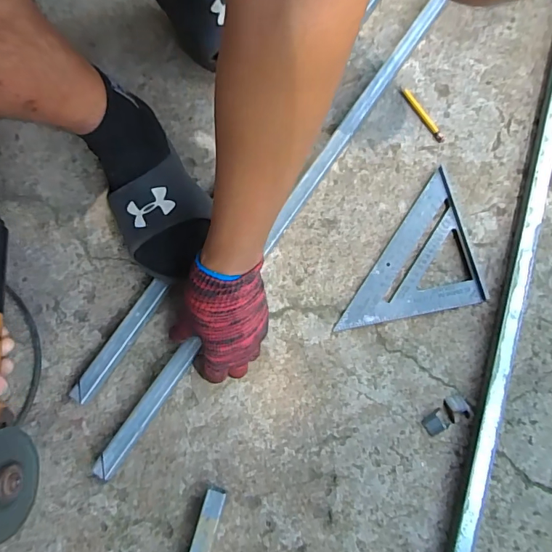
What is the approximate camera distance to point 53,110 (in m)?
0.371

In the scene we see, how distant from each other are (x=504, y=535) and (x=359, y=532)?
5.75 inches

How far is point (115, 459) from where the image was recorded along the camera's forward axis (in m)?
0.460

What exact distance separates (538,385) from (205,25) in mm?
604

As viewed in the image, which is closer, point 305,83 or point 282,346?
point 305,83

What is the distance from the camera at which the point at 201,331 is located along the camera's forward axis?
0.433 m

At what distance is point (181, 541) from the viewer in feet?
1.486

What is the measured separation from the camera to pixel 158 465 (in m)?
0.478

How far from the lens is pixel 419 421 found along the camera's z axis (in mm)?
478

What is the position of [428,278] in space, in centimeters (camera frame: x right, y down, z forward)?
(18.3, 0.3, 52.4)

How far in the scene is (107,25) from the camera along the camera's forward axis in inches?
25.45

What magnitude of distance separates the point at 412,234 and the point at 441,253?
4.2cm

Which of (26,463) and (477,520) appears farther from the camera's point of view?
(477,520)

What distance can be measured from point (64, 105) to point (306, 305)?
321mm

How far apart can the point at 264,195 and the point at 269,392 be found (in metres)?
0.247

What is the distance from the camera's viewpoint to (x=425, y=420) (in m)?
0.477

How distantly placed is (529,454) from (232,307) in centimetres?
35.3

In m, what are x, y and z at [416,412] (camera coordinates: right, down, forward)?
(0.155, 0.150, 0.481)

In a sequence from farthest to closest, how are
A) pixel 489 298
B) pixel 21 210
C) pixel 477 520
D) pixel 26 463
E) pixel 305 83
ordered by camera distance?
pixel 21 210 > pixel 489 298 > pixel 477 520 > pixel 26 463 > pixel 305 83

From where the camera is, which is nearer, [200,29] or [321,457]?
[321,457]

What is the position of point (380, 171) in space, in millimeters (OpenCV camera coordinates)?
(137, -136, 567)

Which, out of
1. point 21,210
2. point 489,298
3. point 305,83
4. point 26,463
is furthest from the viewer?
point 21,210

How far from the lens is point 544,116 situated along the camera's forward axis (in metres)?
0.565
